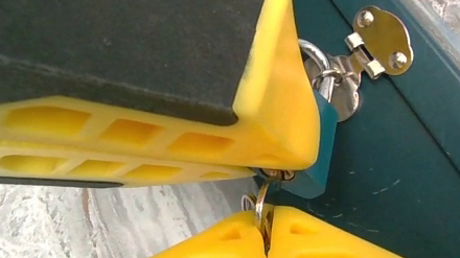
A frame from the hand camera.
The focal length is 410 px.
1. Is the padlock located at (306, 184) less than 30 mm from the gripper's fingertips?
Yes.
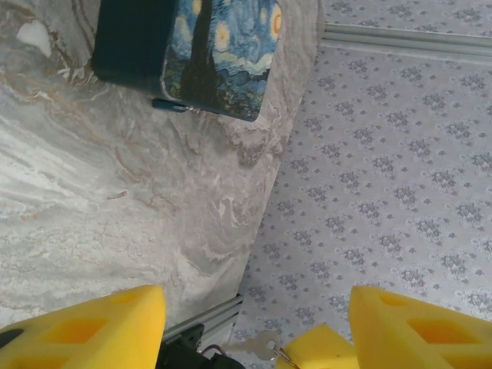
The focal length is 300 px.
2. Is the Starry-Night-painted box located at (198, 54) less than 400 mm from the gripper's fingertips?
Yes.
